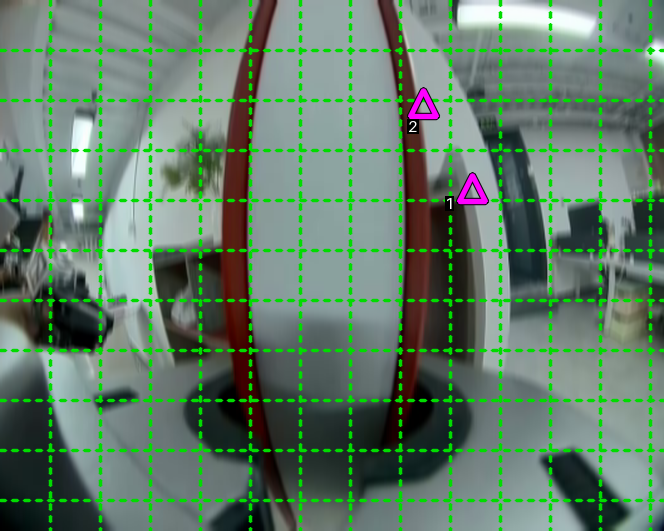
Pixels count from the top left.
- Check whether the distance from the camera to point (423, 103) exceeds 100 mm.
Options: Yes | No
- Yes
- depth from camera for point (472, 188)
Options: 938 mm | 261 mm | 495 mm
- 261 mm
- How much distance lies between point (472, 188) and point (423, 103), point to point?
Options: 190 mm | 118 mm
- 190 mm
